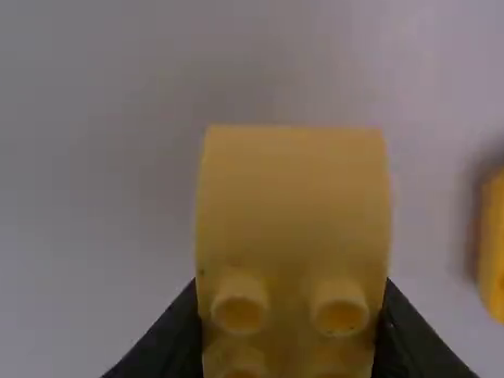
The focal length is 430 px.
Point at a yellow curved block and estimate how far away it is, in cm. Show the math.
Location: (293, 214)
Edges: (197, 262), (387, 262)
Apparent size = 387 - 197 = 190 px
Actual size ~ 3.3 cm
Depth = focal length * actual size / apparent size = 430 * 3.3 / 190 = 7.5 cm
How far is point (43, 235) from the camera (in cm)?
14.3
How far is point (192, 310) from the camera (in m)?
0.074
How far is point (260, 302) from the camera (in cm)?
6.9
